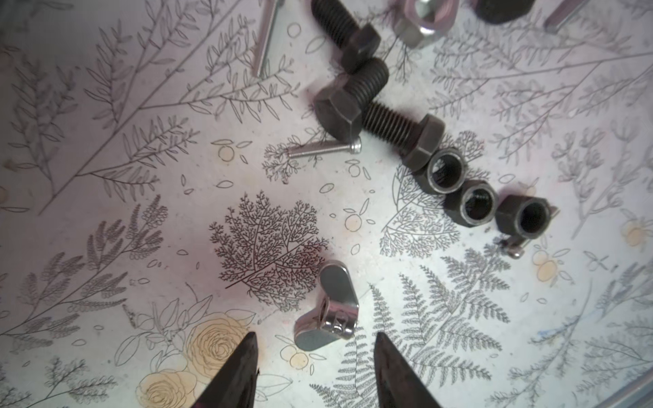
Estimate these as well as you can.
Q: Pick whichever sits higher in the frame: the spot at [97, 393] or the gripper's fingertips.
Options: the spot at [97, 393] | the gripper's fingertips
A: the gripper's fingertips
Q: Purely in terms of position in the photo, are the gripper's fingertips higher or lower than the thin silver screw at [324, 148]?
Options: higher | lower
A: lower
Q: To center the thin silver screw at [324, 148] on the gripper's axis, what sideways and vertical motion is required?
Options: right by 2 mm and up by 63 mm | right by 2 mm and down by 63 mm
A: right by 2 mm and up by 63 mm
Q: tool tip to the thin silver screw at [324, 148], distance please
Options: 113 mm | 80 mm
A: 80 mm
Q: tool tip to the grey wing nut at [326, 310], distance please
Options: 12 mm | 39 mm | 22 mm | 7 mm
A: 22 mm
